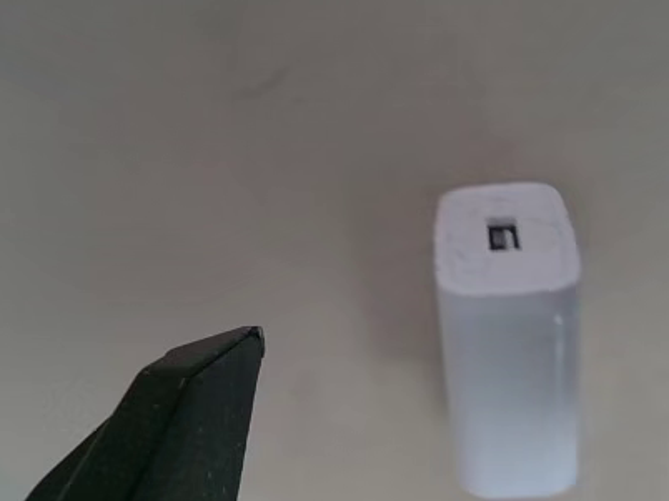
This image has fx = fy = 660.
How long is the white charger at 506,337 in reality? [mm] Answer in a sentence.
The maximum extent of the white charger at 506,337 is roughly 59 millimetres.

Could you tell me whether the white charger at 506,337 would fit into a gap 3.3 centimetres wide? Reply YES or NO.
YES

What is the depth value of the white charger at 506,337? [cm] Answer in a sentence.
From the lens, the white charger at 506,337 is about 10.5 centimetres away.

